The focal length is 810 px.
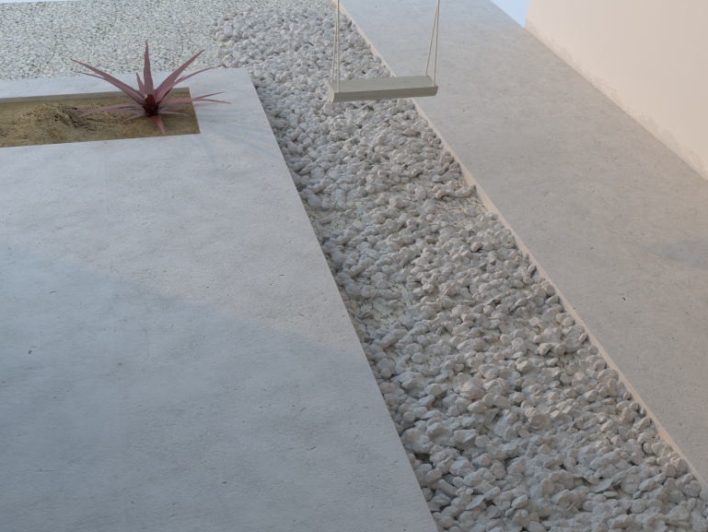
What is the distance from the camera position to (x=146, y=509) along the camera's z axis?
2051 mm

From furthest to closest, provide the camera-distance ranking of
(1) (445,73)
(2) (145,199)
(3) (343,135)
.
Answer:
(1) (445,73), (3) (343,135), (2) (145,199)

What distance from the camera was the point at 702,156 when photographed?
386 cm

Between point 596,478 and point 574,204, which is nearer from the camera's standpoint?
point 596,478

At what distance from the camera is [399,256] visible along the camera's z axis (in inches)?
127

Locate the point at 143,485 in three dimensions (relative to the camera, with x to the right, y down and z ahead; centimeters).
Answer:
(-56, 58, 212)

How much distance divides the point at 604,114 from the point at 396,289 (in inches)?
77.1

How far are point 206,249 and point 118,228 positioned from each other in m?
0.38

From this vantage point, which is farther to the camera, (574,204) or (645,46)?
(645,46)

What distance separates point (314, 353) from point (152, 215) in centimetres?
105

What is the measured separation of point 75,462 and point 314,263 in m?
1.18

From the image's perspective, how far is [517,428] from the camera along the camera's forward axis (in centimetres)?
242

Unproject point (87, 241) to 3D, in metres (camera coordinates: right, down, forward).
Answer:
(-1.00, -0.09, 3.07)

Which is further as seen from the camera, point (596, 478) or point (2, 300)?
point (2, 300)

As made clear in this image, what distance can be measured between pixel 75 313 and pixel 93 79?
6.56 ft

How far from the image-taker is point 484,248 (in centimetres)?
332

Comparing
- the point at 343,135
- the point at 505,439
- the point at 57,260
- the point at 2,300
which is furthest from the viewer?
the point at 343,135

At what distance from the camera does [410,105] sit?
4.43 metres

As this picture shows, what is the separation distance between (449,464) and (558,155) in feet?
6.97

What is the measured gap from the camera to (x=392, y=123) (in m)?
4.27

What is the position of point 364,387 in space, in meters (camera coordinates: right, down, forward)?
(0.03, 0.37, 2.47)

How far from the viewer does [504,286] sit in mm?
3080

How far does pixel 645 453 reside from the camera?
8.03 ft
